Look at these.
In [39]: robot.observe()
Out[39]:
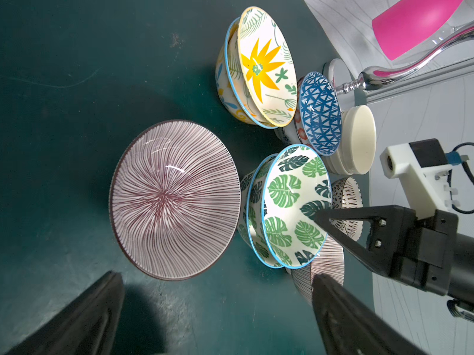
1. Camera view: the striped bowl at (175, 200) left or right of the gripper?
left
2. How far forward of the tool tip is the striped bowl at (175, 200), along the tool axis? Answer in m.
0.098 meters
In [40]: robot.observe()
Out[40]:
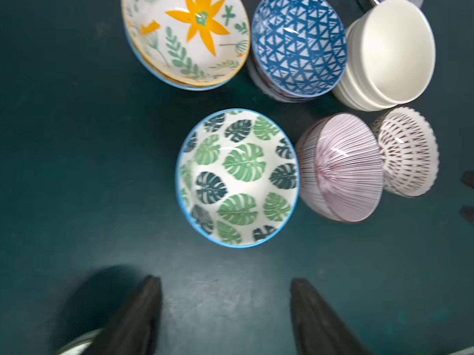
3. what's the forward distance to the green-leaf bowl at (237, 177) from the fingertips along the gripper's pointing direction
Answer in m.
0.164 meters
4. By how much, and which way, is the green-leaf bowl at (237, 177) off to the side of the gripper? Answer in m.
right: 0.012 meters
